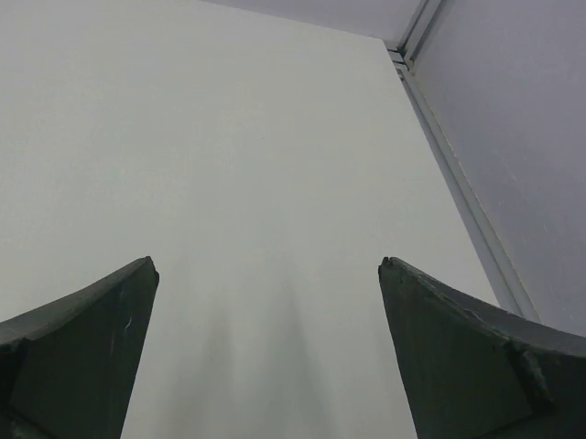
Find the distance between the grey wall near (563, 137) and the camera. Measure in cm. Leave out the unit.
33.7
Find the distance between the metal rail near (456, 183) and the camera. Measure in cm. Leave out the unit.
41.4
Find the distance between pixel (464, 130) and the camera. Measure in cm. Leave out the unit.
44.5
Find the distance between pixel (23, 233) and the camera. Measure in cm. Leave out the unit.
23.6
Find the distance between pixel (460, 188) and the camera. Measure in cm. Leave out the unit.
41.0
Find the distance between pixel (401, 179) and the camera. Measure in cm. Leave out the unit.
37.8
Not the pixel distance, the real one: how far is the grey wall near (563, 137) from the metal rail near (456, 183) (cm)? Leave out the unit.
10.0
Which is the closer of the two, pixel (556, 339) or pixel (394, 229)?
pixel (556, 339)
